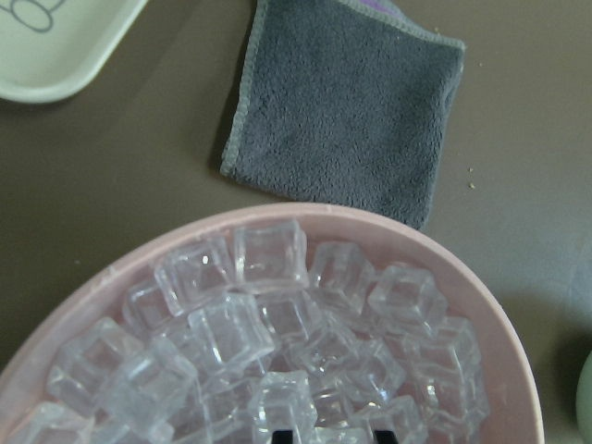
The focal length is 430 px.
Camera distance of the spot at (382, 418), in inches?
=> 7.4 in.
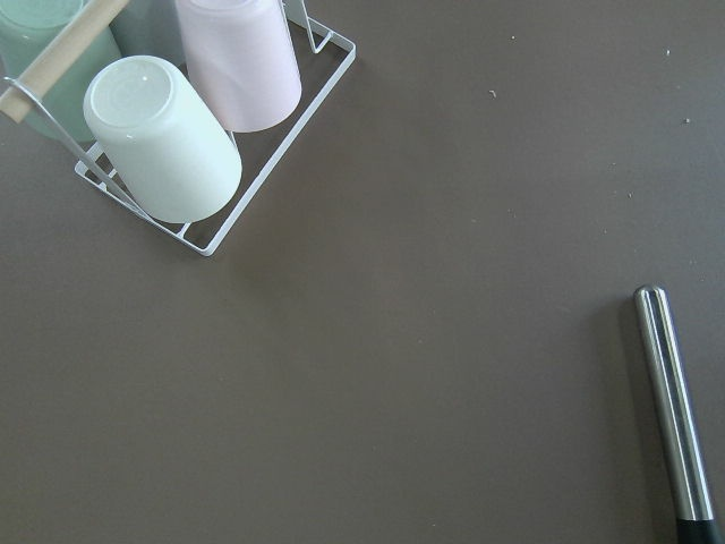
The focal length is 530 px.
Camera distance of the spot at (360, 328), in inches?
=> 16.5 in.
